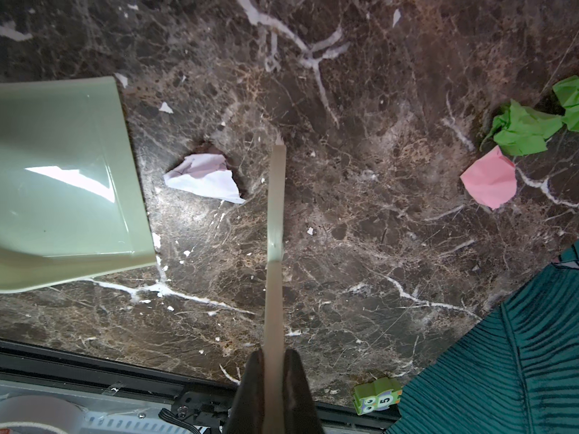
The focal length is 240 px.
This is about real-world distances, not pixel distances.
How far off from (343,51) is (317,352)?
12.18 inches

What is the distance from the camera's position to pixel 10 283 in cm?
18.2

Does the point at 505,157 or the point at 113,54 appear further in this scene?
the point at 505,157

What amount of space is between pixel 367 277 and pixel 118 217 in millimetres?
248

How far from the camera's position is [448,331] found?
36.1 cm

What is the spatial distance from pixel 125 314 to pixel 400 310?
31.6 centimetres

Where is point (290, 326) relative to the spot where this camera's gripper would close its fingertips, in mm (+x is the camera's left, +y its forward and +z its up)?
(-9, 193, -67)

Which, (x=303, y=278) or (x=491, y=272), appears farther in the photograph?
(x=491, y=272)

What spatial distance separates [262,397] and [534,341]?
1.583ft

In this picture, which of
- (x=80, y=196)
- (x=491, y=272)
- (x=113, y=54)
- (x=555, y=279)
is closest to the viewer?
(x=113, y=54)

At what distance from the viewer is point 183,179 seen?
182mm

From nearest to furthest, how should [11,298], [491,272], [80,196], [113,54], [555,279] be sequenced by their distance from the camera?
[113,54]
[80,196]
[11,298]
[491,272]
[555,279]

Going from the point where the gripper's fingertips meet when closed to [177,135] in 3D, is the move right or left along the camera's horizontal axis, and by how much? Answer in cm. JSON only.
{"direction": "left", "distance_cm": 7.2}

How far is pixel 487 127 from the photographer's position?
22.7 centimetres

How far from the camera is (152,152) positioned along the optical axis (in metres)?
0.17

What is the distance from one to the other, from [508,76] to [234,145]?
0.727 feet

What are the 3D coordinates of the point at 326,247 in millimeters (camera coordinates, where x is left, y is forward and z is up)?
(-35, 245, -29)

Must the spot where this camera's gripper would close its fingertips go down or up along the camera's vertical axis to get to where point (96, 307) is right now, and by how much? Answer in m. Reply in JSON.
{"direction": "down", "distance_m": 0.027}

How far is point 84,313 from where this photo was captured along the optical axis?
0.21 meters

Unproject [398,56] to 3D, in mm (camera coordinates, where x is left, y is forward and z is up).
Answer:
(-77, 184, 106)

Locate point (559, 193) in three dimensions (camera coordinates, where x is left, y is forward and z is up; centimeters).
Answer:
(-28.5, 28.4, 2.3)

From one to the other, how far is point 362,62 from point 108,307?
0.29 metres

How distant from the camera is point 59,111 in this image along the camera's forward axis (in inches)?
5.80

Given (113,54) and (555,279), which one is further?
(555,279)

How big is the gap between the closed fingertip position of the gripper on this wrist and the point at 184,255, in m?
0.15

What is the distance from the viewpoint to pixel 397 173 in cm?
22.6

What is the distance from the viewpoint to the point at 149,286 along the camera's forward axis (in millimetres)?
219
